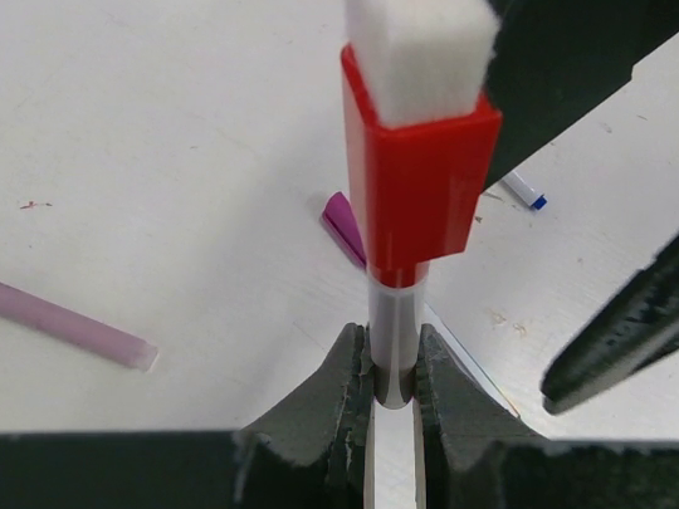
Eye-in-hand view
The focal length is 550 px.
- pixel (272,309) distance from viewpoint: 25 cm
- pixel (73,453) depth (from camera): 4 cm
- depth to pixel (492,83): 8 cm
- pixel (330,265) depth from viewpoint: 26 cm
- pixel (504,267) z-depth: 27 cm
- depth of pixel (247,405): 23 cm
